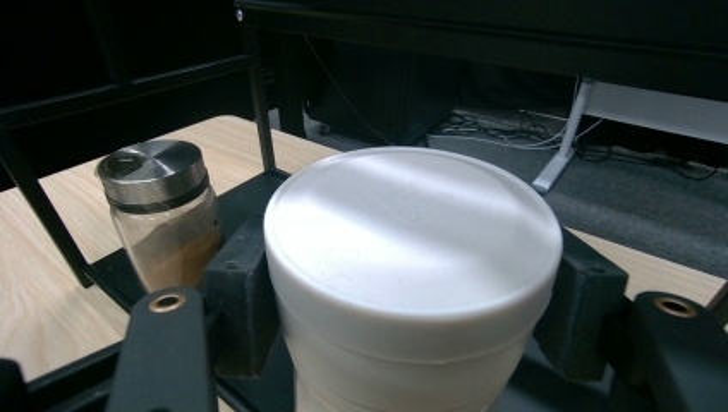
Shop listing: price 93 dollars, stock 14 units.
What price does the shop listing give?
The listing gives a price of 93 dollars.
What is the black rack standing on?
A light wooden tabletop.
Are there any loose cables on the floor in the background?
Yes, several cables are lying on the floor in the background.
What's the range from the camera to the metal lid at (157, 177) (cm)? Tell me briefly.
Depth: 22.4cm.
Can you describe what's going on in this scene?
A dark two-fingered gripper is holding a white round container in front of a black metal rack on a light wood table. A clear shaker with a silver top and brownish powder inside stands to the left. Behind the table there is a grey floor with cables and a white leg of some furniture.
